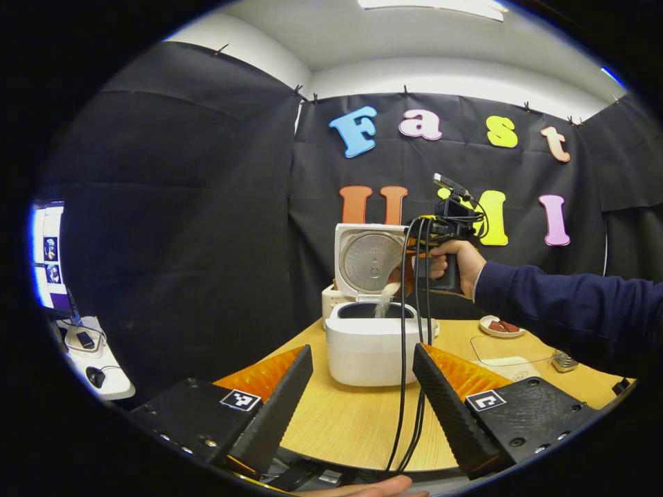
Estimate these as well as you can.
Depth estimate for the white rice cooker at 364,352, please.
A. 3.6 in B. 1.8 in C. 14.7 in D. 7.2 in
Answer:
C
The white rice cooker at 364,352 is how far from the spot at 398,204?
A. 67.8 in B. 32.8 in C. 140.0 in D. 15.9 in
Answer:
B
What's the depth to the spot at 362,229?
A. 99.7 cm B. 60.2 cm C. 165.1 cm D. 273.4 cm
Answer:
B
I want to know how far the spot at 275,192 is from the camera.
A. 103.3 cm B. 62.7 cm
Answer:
A
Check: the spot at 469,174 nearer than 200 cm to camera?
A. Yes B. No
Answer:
A
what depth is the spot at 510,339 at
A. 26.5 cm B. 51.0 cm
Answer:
B
